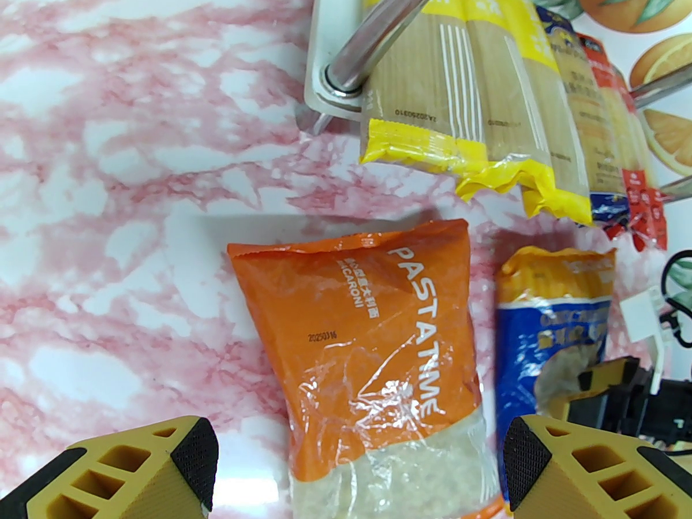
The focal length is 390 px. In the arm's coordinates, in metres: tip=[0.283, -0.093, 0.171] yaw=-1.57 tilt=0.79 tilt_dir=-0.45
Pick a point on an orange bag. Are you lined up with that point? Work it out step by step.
Orange bag: pixel (362, 321)
Going straight down, the gripper lands at: (238, 370)
Gap right in the picture: about 0.064 m
Gap up in the picture: about 0.033 m
Picture right, in the arm's axes = (cos(yaw), sin(yaw)) = (cos(-1.57), sin(-1.57)) = (0.001, -1.000)
Picture up, in the arm's axes = (-sin(yaw), cos(yaw)) = (1.000, 0.001)
Move = gap right * picture right + gap up * picture up = 0.064 * (0.001, -1.000) + 0.033 * (1.000, 0.001) = (0.033, -0.064) m
Target = tip + move = (0.283, -0.093) + (0.033, -0.064) = (0.316, -0.157) m
Distance to move = sqrt(0.033^2 + (-0.064)^2) = 0.072 m
Lined up (within 0.02 m)? 0.072 >= 0.02, so no
